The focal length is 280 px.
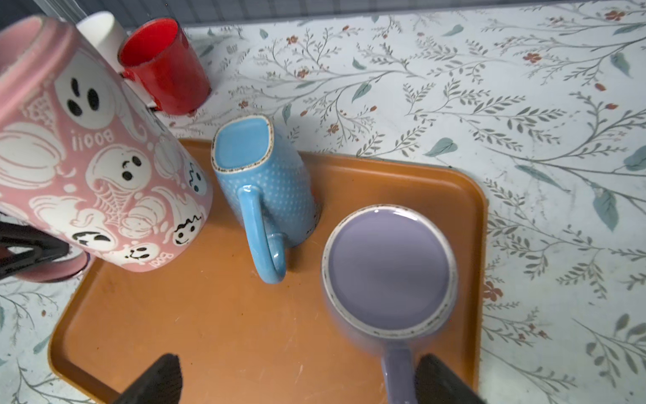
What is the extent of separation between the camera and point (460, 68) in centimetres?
34.0

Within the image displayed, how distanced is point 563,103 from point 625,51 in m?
0.083

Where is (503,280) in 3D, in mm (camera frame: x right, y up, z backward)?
(140, -58, -235)

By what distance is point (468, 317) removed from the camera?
22.3 cm

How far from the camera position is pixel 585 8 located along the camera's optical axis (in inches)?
13.52

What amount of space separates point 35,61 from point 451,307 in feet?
0.694

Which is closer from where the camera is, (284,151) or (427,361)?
(427,361)

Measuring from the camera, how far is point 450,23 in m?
0.376

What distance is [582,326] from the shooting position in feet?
0.703

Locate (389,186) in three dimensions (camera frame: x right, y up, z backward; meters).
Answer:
(0.064, 0.014, -0.286)

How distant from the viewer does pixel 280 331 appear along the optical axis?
0.792ft

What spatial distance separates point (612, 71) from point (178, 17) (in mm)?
660

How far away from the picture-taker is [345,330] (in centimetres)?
16.8

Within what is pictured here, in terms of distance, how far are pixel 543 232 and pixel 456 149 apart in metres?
0.098

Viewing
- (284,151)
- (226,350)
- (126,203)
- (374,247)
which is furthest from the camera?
(226,350)

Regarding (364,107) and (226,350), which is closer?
(226,350)

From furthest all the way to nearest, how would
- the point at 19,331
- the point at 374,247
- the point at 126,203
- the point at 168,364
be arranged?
the point at 19,331
the point at 374,247
the point at 126,203
the point at 168,364

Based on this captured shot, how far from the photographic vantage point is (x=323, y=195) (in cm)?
29.5

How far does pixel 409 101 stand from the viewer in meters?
0.333

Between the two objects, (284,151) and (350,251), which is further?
(284,151)

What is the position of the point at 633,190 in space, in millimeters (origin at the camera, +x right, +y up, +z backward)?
(245, 8, -250)

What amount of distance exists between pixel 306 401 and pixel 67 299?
0.292 metres

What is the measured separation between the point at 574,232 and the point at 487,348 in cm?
11.2
